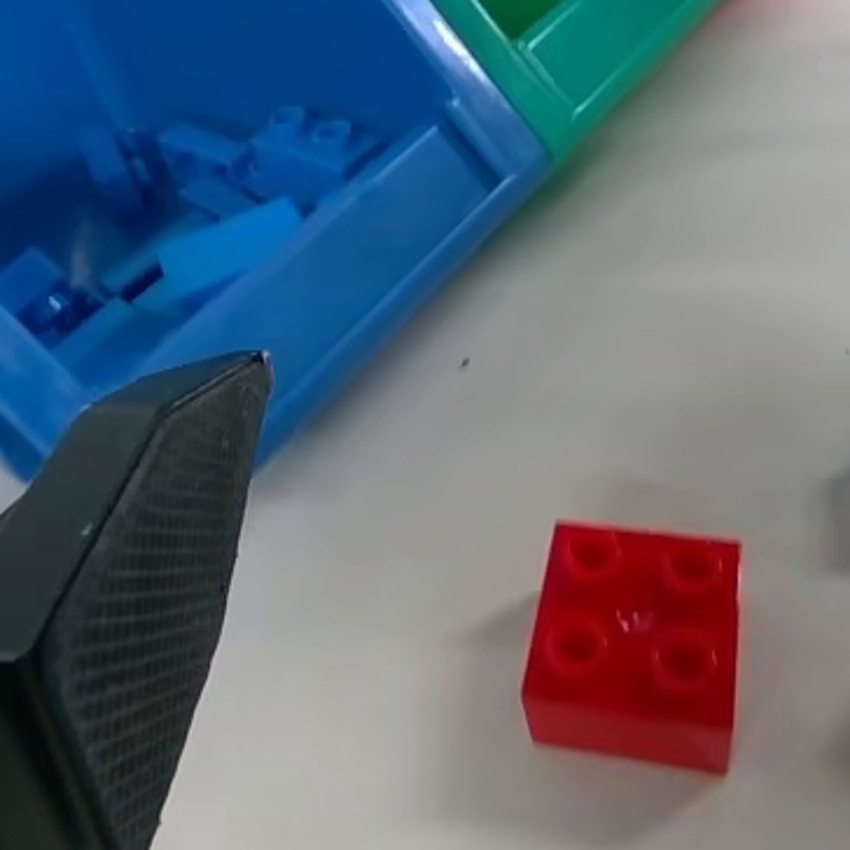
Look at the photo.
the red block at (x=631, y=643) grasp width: 31 millimeters.
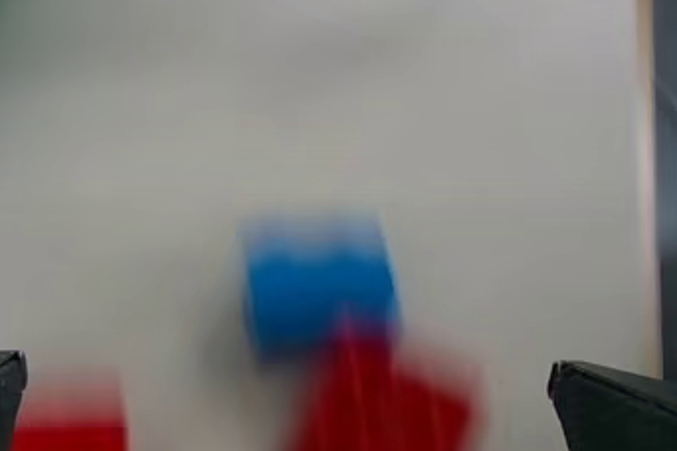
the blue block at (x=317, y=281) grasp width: 33 millimeters.
